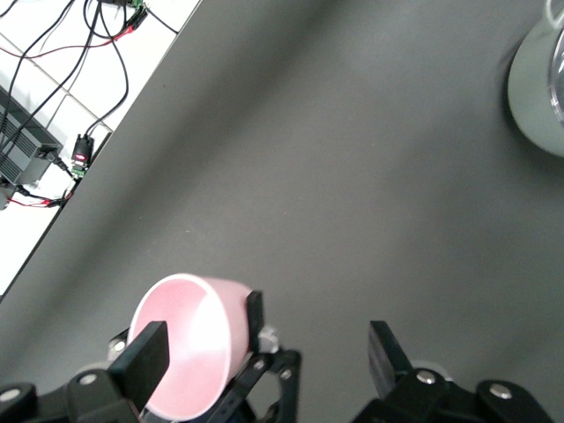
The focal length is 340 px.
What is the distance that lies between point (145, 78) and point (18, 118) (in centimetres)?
27.4

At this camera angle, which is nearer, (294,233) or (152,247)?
(294,233)

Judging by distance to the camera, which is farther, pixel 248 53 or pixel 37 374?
pixel 37 374

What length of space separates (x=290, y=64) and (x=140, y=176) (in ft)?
1.215

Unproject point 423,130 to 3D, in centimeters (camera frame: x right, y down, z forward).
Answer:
(24.3, -14.4, 59.5)

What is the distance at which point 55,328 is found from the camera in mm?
803

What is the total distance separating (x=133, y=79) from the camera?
664 millimetres

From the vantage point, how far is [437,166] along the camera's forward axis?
603 millimetres

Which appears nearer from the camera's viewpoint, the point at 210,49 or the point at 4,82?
the point at 210,49

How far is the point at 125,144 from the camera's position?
687 millimetres

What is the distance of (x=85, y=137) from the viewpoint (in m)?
0.700

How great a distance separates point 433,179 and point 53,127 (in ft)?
2.527

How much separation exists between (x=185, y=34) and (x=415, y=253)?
0.591 meters

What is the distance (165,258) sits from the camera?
0.723m

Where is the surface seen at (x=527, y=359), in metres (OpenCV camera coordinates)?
(0.462, 0.279, 0.643)

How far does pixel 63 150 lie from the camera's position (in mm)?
716

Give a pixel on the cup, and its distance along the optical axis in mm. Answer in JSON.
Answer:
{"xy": [189, 339], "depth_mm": 264}

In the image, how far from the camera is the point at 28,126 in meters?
0.679
